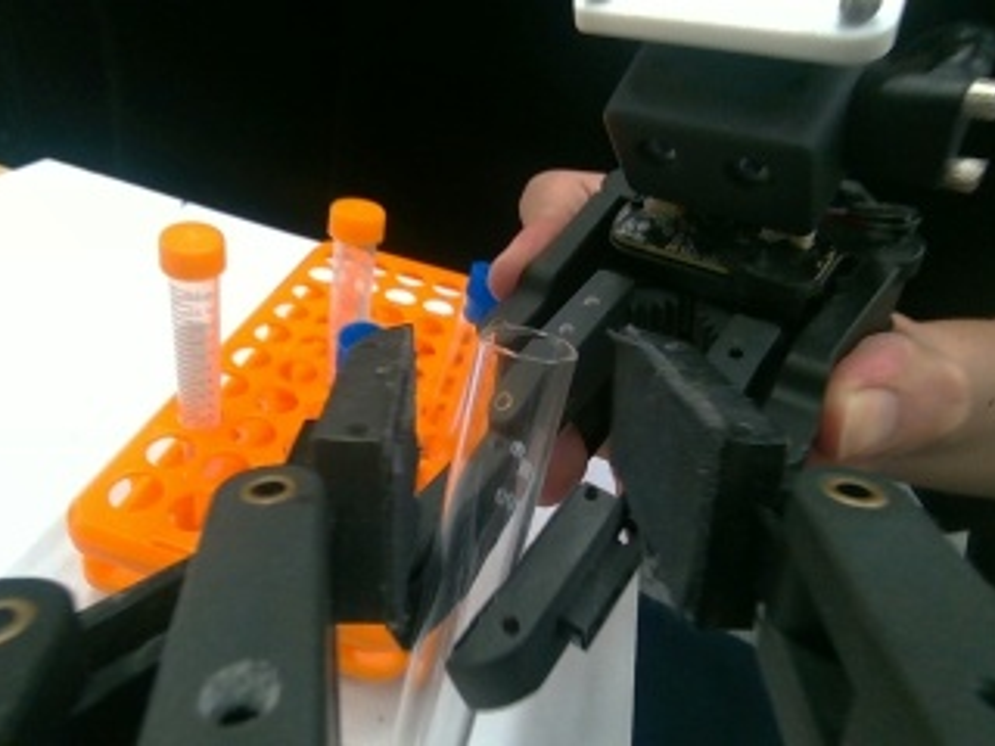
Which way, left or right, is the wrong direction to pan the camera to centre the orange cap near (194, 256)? Right.
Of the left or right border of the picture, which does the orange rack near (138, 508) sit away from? Right.
